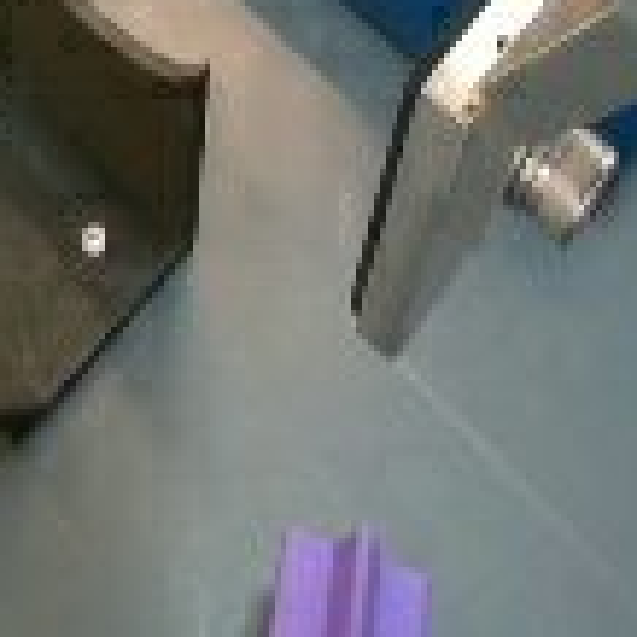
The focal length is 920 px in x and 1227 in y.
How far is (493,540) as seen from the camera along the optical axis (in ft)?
1.046

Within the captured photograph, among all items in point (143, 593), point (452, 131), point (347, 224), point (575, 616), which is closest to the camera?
point (452, 131)

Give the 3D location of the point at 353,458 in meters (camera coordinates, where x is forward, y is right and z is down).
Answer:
(0.321, 0.011, 0.035)

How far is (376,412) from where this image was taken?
1.082 ft

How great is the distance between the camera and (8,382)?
29.2cm

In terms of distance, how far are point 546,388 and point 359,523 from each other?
0.265ft

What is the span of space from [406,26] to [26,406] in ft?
0.659

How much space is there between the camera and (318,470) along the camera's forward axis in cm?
31.7

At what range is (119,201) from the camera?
0.336 metres

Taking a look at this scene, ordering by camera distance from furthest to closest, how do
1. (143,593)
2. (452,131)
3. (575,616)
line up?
1. (575,616)
2. (143,593)
3. (452,131)

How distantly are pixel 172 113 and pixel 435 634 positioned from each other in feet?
0.489

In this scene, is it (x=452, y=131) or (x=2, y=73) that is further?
(x=2, y=73)

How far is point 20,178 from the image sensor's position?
333 mm

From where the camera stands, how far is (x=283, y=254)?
349mm

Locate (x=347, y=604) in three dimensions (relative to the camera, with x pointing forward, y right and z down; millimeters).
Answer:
(261, 7, 59)

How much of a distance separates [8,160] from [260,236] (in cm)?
9.9

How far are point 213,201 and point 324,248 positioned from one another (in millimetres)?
45

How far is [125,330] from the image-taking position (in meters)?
0.324

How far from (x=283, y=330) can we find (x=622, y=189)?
148 millimetres

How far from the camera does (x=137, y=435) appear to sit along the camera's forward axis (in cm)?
30.9

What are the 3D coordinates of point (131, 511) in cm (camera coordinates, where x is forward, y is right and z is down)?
(29.8, -6.2, 4.8)

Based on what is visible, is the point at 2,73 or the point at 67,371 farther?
the point at 2,73

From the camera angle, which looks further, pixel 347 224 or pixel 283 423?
pixel 347 224
